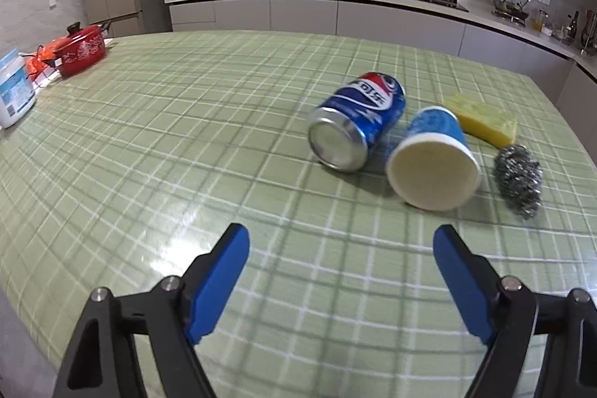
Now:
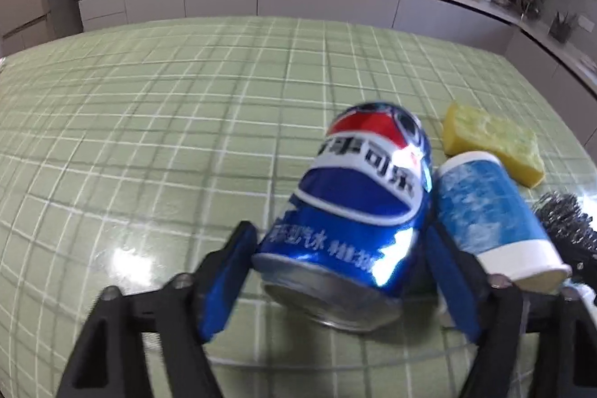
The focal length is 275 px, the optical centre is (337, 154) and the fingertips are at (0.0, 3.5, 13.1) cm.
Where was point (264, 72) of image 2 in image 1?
[333, 69]
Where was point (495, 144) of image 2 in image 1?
[474, 117]
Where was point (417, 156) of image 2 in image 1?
[390, 92]
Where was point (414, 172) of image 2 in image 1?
[386, 97]
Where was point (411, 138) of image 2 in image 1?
[387, 84]
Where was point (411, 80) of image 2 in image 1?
[433, 83]
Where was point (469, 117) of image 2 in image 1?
[460, 101]
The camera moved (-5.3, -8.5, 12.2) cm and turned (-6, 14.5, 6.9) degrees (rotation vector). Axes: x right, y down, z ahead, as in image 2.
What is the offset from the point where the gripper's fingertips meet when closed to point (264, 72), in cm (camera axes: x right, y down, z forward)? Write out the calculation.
Same point in image 1: (333, 69)
Lens distortion: small
With the camera's turn undone = (333, 69) rotated by (6, -14.5, -6.9) degrees = (247, 37)
Parallax in y = 37 - 72 = -35 px
Pixels from centre = 37 - 154 = -117 px
Depth = (focal length * move down - pixels from centre * move ahead) / parallax = (275 * (-8.5) - (-117) * 12.2) / (-35) = (-2337.5 - (-1427.4)) / (-35) = -910.1 / (-35) = 26.0 cm
Right of the camera ~ -7.3 cm
Down from the camera ~ -8.3 cm
Offset = (right, down, depth) - fingertips = (-7.3, -8.3, 26.0) - (0.0, 3.5, 13.1) = (-7.3, -11.8, 12.9) cm
Is that point where the fingertips would close? no
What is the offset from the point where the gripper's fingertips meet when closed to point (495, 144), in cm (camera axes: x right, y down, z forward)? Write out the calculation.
Same point in image 1: (474, 117)
Lens distortion: significant, but it mostly cancels in the depth
With the camera's turn undone = (474, 117) rotated by (6, -14.5, -6.9) degrees = (391, 80)
Parallax in x = 391 - 495 = -104 px
Pixels from centre = 391 - 337 = 54 px
Depth = (focal length * move right - pixels from centre * move ahead) / parallax = (275 * (-5.3) - 54 * 12.2) / (-104) = (-1457.5 - 658.8) / (-104) = -2116.3 / (-104) = 20.3 cm
Right of the camera ~ 13.2 cm
Down from the camera ~ -0.9 cm
Offset = (right, down, depth) - fingertips = (13.2, -0.9, 20.3) - (0.0, 3.5, 13.1) = (13.2, -4.4, 7.2) cm
Is that point where the fingertips would close? no
